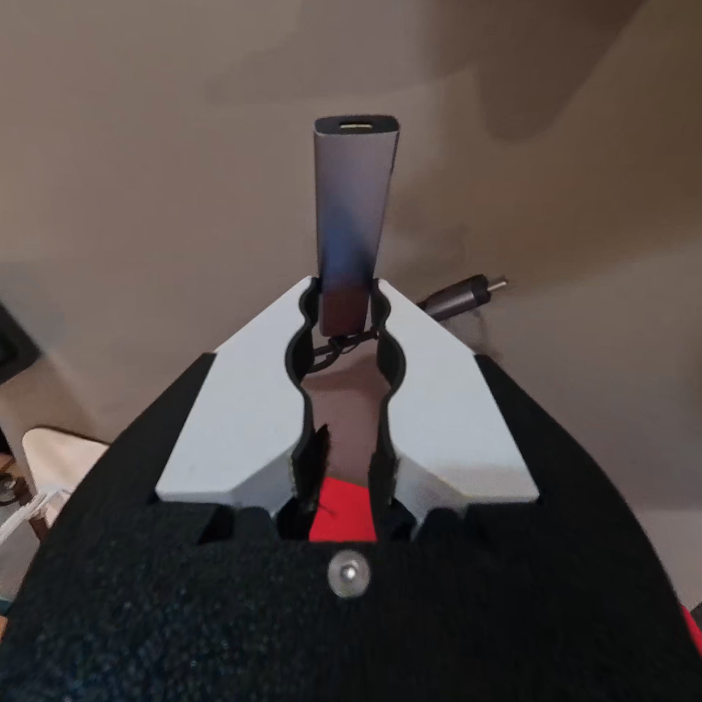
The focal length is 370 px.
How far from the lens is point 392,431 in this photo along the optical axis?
0.08 m

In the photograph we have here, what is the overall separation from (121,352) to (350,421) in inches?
6.49

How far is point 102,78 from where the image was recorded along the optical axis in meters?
0.16

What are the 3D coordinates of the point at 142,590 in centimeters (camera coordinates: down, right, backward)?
(3.1, -2.8, -5.1)

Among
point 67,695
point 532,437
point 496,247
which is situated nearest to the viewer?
point 67,695

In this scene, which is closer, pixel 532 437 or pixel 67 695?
pixel 67 695

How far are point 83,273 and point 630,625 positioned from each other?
0.907 feet

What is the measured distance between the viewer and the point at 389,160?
9.5 centimetres

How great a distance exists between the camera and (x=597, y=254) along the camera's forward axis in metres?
0.17

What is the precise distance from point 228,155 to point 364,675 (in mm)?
194

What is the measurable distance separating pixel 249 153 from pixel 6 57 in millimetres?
124

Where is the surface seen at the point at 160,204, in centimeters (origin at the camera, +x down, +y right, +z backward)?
(-8.0, -10.3, -18.9)

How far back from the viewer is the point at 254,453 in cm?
7.1

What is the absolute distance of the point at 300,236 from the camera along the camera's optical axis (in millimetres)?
188

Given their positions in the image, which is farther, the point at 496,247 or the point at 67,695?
the point at 496,247

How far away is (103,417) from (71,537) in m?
0.28

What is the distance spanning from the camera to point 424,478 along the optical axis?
7.0cm

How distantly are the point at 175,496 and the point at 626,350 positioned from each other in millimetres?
221

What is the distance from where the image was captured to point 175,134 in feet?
0.55

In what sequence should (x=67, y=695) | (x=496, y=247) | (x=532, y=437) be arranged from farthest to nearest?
1. (x=496, y=247)
2. (x=532, y=437)
3. (x=67, y=695)

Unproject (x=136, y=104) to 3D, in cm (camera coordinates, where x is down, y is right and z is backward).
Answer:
(-11.9, -10.3, -16.3)

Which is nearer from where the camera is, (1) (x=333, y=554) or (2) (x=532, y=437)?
(1) (x=333, y=554)

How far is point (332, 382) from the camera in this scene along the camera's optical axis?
9.38 inches
